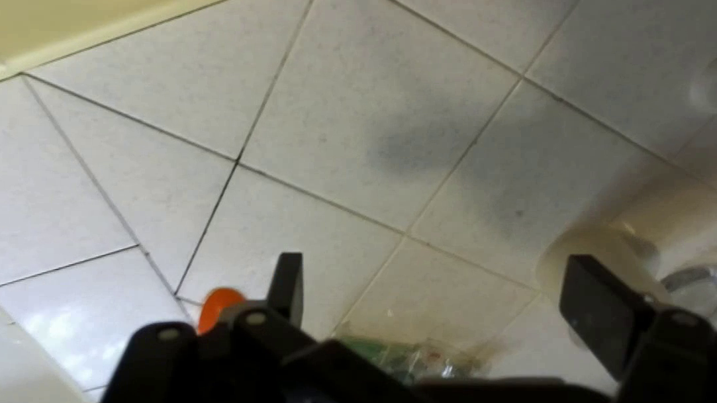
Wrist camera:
farther from camera: the spot at pixel (71, 138) than the spot at pixel (503, 189)? True or false?
False.
farther from camera: the spot at pixel (675, 159) than the spot at pixel (565, 341)? True or false?
False.
farther from camera: the spot at pixel (617, 170) than the spot at pixel (179, 75)? True or false?
True.
how far away is the spot at pixel (404, 175) from the camera in this shot
In mm, please.
274
